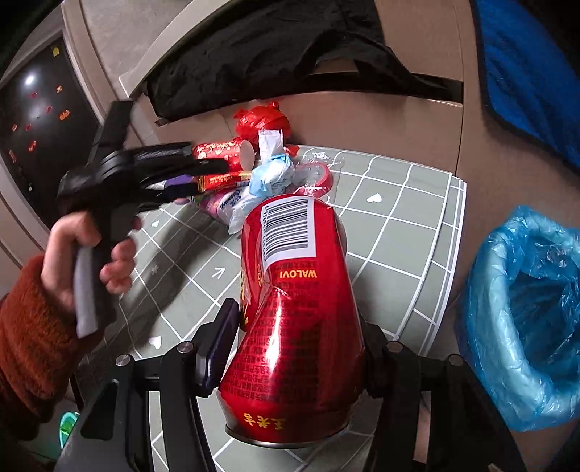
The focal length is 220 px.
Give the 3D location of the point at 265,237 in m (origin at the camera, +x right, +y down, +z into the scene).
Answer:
(-0.010, -0.003, 0.091)

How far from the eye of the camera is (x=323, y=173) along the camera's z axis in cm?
24.3

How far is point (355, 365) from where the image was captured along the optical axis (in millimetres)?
65

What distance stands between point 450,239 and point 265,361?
0.191 meters

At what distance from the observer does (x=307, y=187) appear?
0.778ft

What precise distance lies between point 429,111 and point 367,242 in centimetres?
17.5

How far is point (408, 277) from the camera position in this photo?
15.0 centimetres

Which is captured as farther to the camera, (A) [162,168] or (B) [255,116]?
(B) [255,116]

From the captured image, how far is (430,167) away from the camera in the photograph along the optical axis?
0.214 metres

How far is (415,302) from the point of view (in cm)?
13.7

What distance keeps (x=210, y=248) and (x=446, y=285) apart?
0.788 ft

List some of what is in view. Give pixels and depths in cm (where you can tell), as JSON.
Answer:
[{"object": "pink tissue pack", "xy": [225, 202], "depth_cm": 24.9}, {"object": "black cloth", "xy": [261, 55], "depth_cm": 22.9}, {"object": "dented red can", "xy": [290, 316], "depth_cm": 6.7}, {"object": "bin", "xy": [525, 319]}, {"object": "table", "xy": [410, 202], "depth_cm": 19.3}, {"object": "blue cloth", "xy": [521, 65]}]

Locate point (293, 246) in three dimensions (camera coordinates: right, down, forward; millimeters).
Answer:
(2, 0, 81)

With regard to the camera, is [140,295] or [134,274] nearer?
[140,295]

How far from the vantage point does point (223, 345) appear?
0.082 meters

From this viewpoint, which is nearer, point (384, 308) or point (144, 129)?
point (384, 308)

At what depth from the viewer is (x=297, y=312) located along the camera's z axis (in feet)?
0.220

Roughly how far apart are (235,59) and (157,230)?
29.5cm
